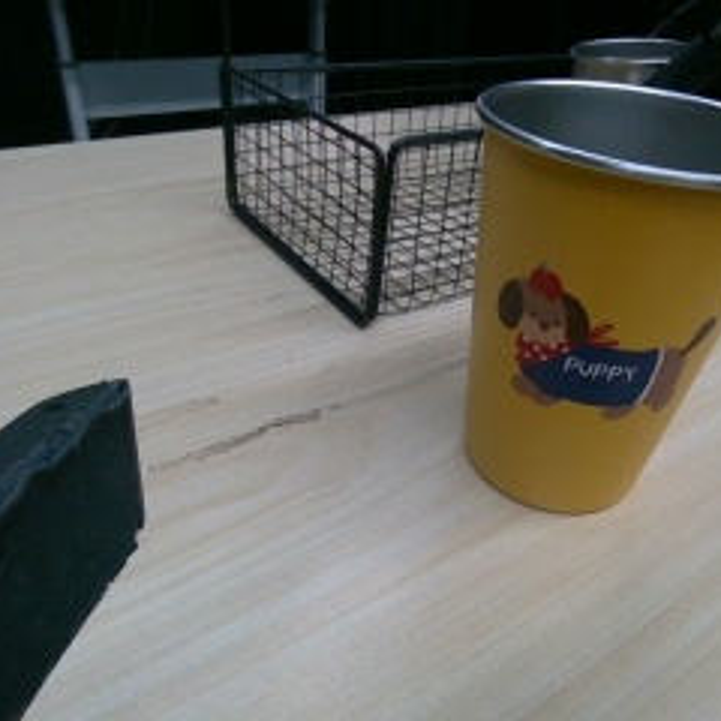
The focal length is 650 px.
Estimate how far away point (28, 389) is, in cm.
23.4
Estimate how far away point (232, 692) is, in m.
0.153
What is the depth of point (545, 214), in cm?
14.9
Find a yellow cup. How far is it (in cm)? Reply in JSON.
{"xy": [644, 181], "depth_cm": 13.3}
